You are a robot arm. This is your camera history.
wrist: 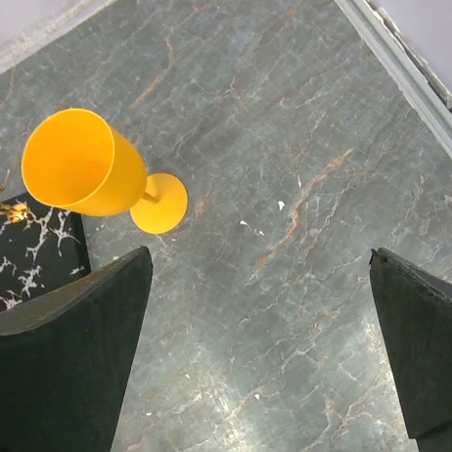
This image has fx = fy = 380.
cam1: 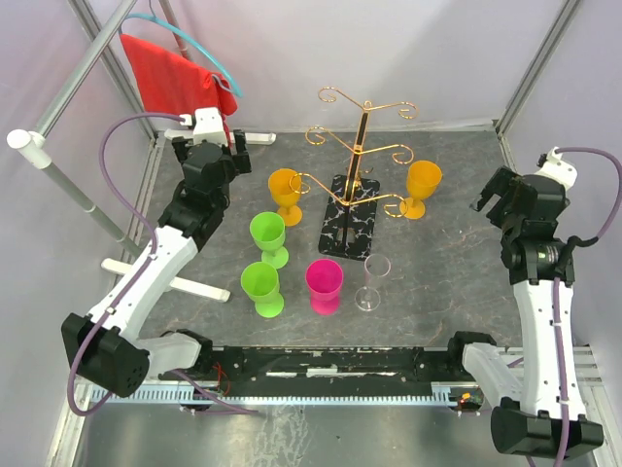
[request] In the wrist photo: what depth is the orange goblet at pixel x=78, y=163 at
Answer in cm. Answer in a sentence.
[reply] The orange goblet at pixel x=78, y=163 is at a depth of 35.8 centimeters.
